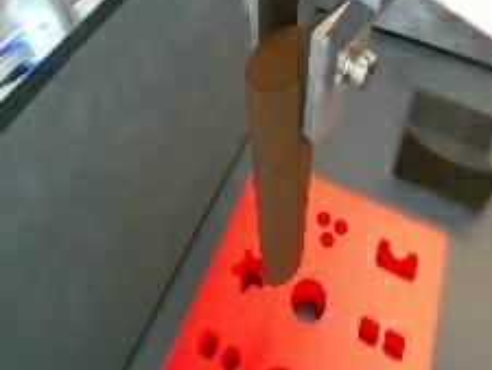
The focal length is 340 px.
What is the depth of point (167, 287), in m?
0.411
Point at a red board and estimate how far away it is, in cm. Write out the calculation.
Position in the image: (243, 364)
Edges: (198, 299), (434, 331)
Apparent size = √((434 − 198)² + (331 − 299)²) = 238 px
Physical size ≈ 23.6 cm
Distance = focal length × physical size / apparent size = 340 × 23.6 / 238 = 33.7 cm
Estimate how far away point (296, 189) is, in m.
0.171
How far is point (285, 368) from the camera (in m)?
0.321
